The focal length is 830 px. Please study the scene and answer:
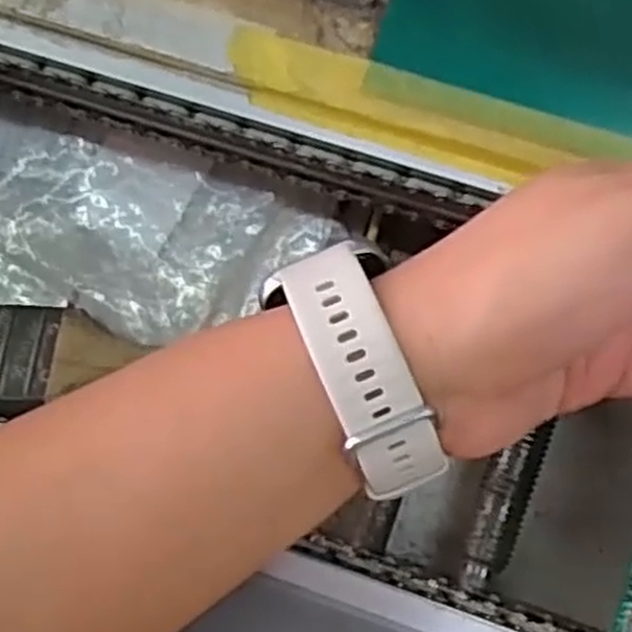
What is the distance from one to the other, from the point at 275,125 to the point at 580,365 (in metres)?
0.12

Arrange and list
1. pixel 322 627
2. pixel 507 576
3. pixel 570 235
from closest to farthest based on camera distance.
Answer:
1. pixel 570 235
2. pixel 322 627
3. pixel 507 576

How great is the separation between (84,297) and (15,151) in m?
0.07

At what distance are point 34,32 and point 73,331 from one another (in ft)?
0.39

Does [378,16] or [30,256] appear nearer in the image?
[378,16]

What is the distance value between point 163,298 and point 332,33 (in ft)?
0.42

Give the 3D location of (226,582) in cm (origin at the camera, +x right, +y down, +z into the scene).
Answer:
(-2.5, 7.2, 22.1)

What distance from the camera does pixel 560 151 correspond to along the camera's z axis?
0.898ft

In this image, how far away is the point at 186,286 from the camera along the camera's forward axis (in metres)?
0.35

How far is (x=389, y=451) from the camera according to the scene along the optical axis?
20.8 cm

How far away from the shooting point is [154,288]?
1.153 feet

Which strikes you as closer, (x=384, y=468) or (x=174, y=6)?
(x=384, y=468)

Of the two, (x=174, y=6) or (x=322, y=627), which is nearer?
(x=322, y=627)

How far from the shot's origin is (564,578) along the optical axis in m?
0.36

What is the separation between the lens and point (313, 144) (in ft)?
0.94

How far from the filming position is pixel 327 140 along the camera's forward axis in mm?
286

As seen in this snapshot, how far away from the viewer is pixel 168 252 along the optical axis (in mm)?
355

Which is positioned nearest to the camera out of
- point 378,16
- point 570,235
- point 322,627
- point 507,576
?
point 570,235

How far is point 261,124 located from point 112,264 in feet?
0.35

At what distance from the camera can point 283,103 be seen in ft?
0.93

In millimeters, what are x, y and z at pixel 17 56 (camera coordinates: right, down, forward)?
(-106, -92, 291)

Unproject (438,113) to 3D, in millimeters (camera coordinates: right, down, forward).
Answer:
(38, -64, 276)

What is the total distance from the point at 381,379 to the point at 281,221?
175 millimetres
